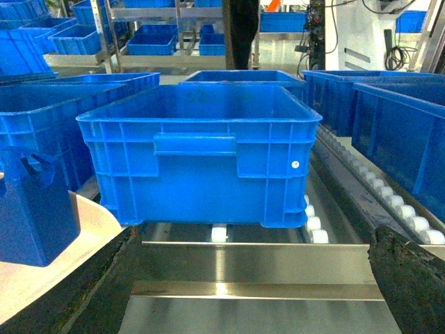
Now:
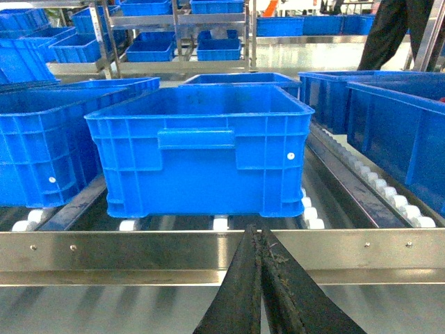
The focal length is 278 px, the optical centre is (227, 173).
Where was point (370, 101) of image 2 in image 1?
[377, 104]
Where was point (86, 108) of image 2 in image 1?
[81, 106]
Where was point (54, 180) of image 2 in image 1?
hidden
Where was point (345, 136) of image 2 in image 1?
[349, 138]
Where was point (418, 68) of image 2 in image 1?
[427, 68]
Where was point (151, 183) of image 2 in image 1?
[146, 189]
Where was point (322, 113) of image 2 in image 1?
[327, 114]
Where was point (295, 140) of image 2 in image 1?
[300, 148]
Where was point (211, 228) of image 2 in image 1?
[209, 238]
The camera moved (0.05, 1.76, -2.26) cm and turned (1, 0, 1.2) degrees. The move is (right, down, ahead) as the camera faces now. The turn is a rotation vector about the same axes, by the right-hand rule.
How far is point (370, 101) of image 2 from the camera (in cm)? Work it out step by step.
Same point in image 1: (377, 104)
Lens distortion: small
Corrected for the turn = (377, 104) rotated by (-1, 0, -1.2) degrees = (375, 106)
Disparity in x = 375 - 370 = 5 px, too small to triangulate
Depth by eye: about 64.4 cm
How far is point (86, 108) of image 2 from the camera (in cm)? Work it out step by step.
Same point in image 1: (81, 106)
Lens distortion: small
Corrected for the turn = (81, 106) rotated by (-1, 0, -1.2) degrees = (80, 114)
Disparity in x = 80 - 86 = -6 px, too small to triangulate
Depth by eye: about 53.6 cm
